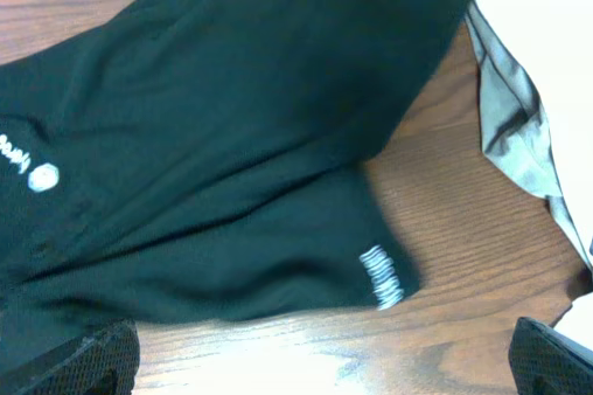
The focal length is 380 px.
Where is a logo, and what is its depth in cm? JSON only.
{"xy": [376, 261], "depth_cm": 32.5}
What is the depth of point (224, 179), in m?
0.342
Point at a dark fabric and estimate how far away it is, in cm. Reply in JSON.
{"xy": [207, 111], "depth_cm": 35.2}
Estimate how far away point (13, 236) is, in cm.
33.8
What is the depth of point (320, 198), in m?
0.335
